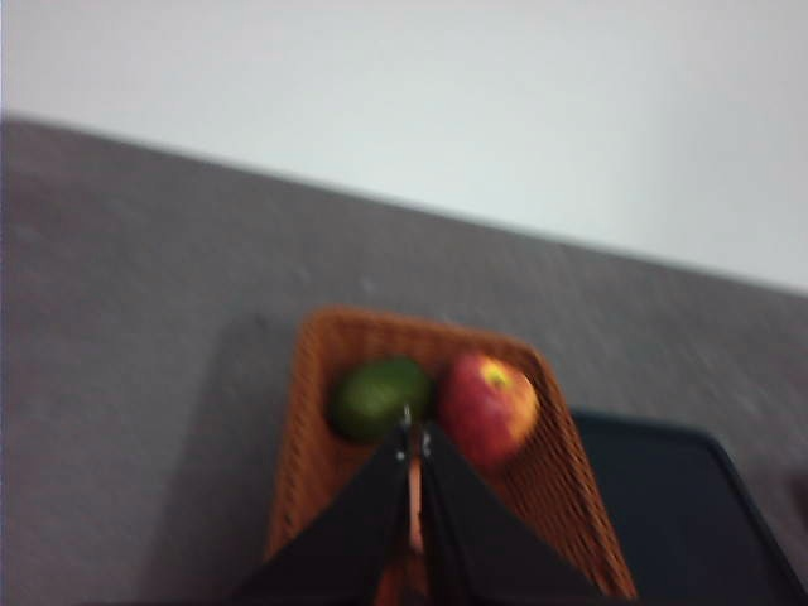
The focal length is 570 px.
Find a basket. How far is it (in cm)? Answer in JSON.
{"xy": [331, 360], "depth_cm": 42.3}
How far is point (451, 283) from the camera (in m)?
0.629
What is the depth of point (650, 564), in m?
0.408
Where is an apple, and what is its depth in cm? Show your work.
Location: (489, 407)
Edges: (452, 361), (522, 448)
Apparent span = √((522 - 452)² + (448 - 361)²) = 112 px
True span ≈ 7.6 cm
Depth = focal length · true span / apparent span = 570 · 7.6 / 112 = 38.7 cm
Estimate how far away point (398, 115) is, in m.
0.685
